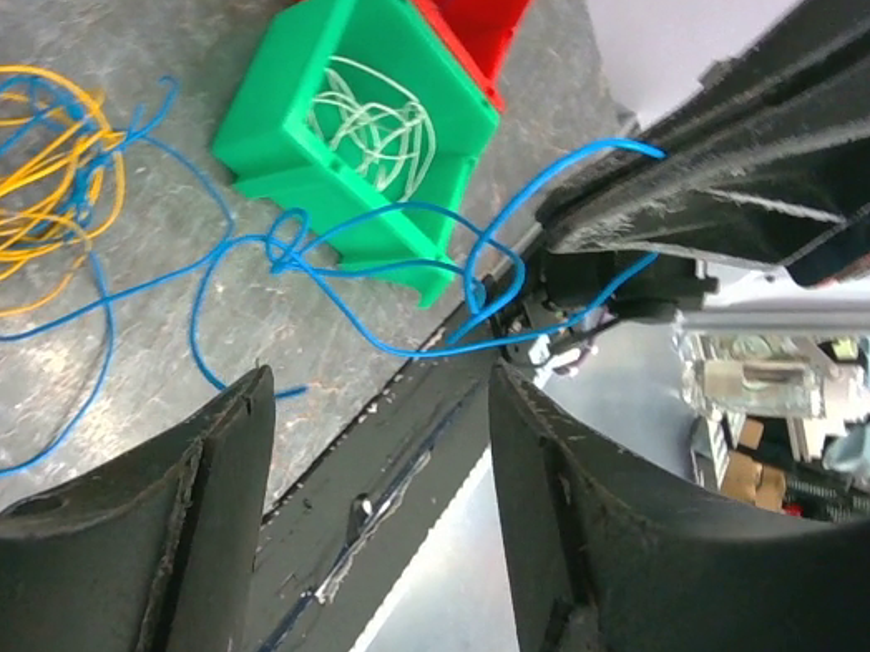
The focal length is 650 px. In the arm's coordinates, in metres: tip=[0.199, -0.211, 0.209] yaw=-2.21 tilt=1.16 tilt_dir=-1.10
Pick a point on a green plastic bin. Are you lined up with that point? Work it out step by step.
Green plastic bin: pixel (273, 170)
Going straight down, the gripper lands at: (55, 366)
Error right in the picture ≈ 0.086 m
Error up in the picture ≈ 0.099 m
Picture right, in the arm's axes = (cos(yaw), sin(yaw)) = (cos(-2.21), sin(-2.21)) = (-0.597, -0.803)
Picture up, in the arm's axes = (-sin(yaw), cos(yaw)) = (0.803, -0.597)
Move = error right × picture right + error up × picture up = 0.086 × (-0.597, -0.803) + 0.099 × (0.803, -0.597) = (0.028, -0.128) m
Goal = tip + move = (0.199, -0.211) + (0.028, -0.128) = (0.227, -0.339) m
Distance to move = √(0.028² + (-0.128)²) = 0.131 m
Lined up (within 0.02 m)? 0.131 ≥ 0.02, so no
